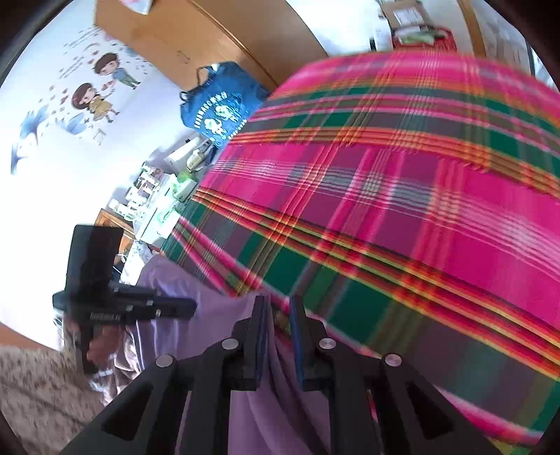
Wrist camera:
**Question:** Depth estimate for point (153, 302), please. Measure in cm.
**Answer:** 18.8 centimetres.

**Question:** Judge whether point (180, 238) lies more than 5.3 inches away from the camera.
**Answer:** Yes.

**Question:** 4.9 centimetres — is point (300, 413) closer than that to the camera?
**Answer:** No.

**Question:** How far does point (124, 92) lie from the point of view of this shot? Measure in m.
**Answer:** 0.900 metres.

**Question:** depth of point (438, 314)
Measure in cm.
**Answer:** 9.9 centimetres.

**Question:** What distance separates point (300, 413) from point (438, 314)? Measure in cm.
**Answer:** 10.4 centimetres.

